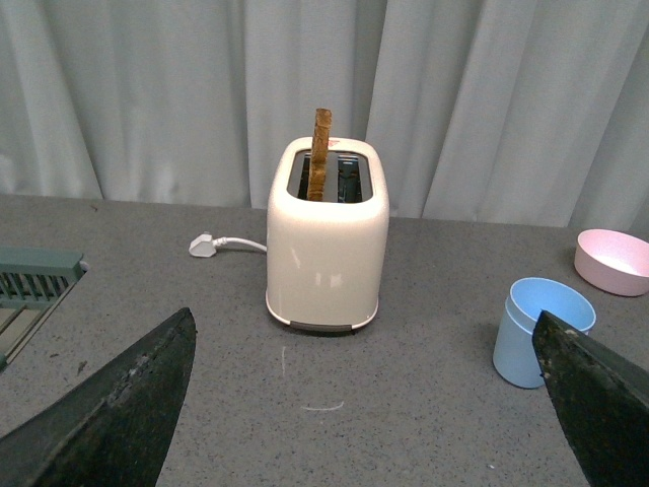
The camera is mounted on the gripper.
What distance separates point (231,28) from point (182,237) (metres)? Around 0.32 metres.
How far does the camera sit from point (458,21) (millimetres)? 559 millimetres, roughly.
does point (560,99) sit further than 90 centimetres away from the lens no
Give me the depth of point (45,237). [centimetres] Point (45,237) sits about 62 centimetres away.
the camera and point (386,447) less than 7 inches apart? no
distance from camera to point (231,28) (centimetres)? About 58 centimetres.
